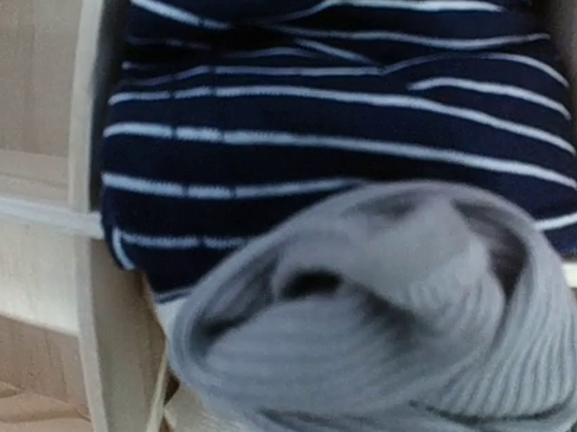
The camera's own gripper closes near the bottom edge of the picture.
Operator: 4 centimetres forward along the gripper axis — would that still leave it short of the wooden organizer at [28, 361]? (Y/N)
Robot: N
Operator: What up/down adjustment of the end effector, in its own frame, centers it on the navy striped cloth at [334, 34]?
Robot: 0.08 metres up
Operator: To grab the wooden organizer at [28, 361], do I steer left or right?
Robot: left
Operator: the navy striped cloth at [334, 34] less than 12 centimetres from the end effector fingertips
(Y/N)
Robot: Y
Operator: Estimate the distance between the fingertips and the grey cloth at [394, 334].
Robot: 0.06 metres
